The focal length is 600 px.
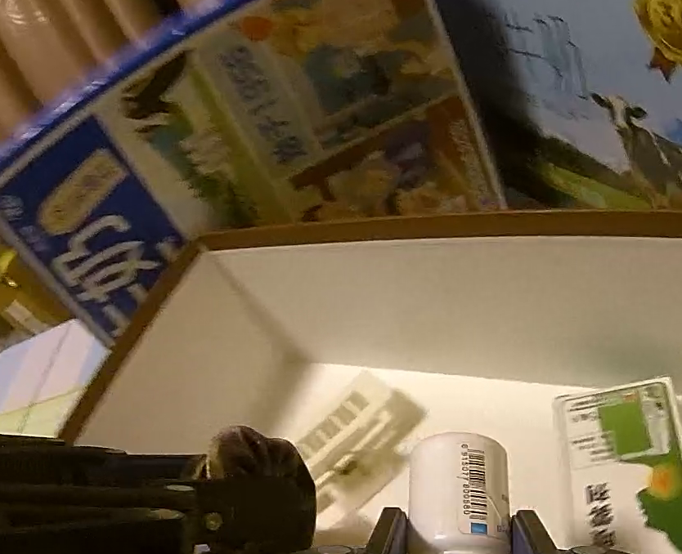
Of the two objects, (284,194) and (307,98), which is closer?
(307,98)

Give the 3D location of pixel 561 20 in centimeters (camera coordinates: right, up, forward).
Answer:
(10.5, 13.6, 28.2)

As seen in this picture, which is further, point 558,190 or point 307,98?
point 558,190

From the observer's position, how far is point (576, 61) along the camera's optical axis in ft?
0.960

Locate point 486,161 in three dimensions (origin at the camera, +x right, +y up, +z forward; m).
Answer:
(0.089, 0.074, 0.372)

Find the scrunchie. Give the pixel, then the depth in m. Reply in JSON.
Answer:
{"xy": [255, 458], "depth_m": 0.187}

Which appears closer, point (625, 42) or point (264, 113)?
point (625, 42)

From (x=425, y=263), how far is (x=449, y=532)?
0.559 ft

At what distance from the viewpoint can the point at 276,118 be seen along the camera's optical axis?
1.089 feet

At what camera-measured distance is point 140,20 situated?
1.277 m

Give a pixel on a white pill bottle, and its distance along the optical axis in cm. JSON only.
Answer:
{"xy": [459, 508], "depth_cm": 12.6}

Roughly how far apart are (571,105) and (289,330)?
0.713 ft

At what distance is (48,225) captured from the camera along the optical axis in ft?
1.089

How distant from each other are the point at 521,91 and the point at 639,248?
178 mm

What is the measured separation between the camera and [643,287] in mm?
225

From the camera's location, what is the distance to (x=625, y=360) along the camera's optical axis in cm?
26.3

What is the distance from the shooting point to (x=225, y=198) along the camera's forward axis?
13.85 inches

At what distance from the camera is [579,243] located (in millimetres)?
227

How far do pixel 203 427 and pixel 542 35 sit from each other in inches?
11.63
